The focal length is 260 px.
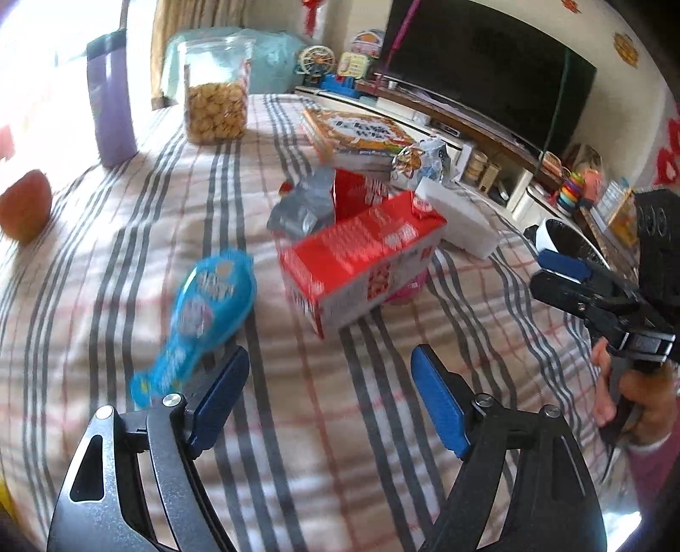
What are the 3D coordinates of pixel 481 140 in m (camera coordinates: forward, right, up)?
(1.030, 0.785, 0.707)

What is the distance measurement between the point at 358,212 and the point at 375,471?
0.137 metres

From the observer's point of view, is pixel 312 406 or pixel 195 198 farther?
pixel 195 198

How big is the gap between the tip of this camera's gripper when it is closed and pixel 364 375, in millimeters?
29

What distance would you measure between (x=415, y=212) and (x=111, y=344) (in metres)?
0.189

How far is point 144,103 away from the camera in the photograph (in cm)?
144.7

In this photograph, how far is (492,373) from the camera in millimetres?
145

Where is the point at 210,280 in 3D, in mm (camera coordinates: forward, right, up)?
(132, -63, -1)

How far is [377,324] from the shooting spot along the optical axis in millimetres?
158

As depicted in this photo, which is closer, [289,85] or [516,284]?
[516,284]

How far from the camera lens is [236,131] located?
30.3cm

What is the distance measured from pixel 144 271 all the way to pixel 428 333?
194 millimetres

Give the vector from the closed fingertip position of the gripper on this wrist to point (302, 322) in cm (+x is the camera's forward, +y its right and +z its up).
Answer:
(1.9, -1.4, 1.0)

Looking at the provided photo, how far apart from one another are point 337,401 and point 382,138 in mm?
326

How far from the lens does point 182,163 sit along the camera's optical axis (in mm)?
253

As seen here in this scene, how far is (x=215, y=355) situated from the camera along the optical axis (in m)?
0.129

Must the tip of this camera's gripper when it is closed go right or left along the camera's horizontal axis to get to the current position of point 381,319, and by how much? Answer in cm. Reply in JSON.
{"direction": "right", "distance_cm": 3.4}

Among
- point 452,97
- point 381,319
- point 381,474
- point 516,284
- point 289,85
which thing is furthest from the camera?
point 289,85

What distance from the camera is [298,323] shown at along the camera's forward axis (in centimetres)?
14.9

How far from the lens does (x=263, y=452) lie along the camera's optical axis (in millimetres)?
105

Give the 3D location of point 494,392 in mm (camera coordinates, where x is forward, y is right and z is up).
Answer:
(137, 112, -76)

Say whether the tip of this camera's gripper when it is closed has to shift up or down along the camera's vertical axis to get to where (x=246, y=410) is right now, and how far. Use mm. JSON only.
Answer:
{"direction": "down", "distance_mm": 32}

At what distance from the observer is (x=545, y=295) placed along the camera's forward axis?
0.119m

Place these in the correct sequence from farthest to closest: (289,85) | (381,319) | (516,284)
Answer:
1. (289,85)
2. (516,284)
3. (381,319)

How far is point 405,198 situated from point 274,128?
30.4cm

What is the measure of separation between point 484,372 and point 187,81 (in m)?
0.425

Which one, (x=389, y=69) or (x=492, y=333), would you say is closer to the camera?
(x=492, y=333)
